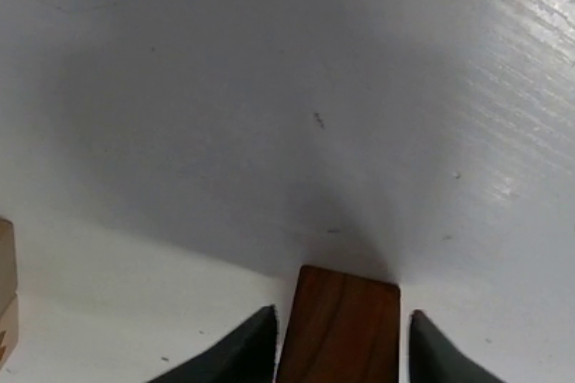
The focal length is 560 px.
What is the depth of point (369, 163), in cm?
13.4
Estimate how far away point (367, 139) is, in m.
0.13
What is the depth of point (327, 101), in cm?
12.4
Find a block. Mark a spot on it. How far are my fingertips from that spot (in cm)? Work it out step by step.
Where the fingertips would meet: at (340, 319), depth ≈ 14.9 cm
Block: at (341, 348), depth ≈ 14.1 cm
Ahead = object depth - fingertip depth = 14.1 - 14.9 = -0.8 cm
Right of the fingertips ≈ 0.0 cm
Down from the fingertips ≈ 0.6 cm
Straight-line distance = √(ahead² + right² + down²) = √((-0.8)² + 0.0² + 0.6²) = 1.0 cm
